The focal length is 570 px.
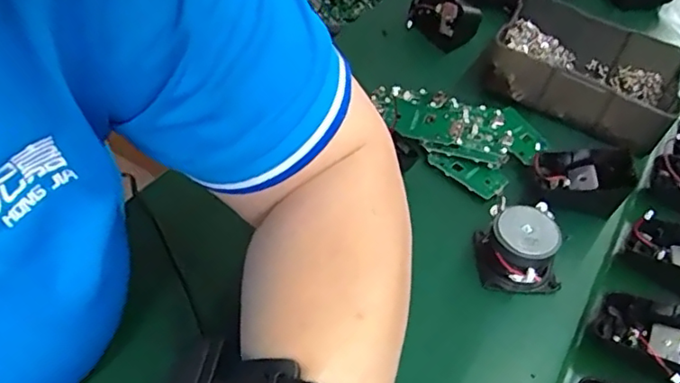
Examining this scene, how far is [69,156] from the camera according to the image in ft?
0.711

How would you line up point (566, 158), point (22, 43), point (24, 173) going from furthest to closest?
point (566, 158), point (24, 173), point (22, 43)

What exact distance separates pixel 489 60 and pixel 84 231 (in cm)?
35.9

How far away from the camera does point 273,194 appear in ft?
0.910

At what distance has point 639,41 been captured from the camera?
50.6 centimetres

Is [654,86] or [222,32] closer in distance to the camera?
[222,32]

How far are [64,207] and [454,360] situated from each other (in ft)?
0.705

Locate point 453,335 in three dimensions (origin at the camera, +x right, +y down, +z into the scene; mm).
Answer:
(70, 88, 333)

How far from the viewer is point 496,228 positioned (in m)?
0.358

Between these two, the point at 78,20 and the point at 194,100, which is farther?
the point at 194,100

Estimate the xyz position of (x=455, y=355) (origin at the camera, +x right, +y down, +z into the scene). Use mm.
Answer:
(69, 97, 322)

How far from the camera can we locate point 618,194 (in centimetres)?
40.3

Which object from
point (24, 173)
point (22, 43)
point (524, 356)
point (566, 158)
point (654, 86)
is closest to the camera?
point (22, 43)

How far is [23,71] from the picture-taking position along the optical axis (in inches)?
7.42

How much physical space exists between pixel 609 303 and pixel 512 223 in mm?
82

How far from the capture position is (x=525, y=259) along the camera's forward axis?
347mm

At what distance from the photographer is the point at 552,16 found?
0.545 meters

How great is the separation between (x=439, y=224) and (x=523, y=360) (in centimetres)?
11.4

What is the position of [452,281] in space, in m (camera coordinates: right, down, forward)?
(0.076, 0.060, 0.368)

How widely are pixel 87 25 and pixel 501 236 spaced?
0.254 m

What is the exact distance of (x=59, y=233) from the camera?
0.224 m
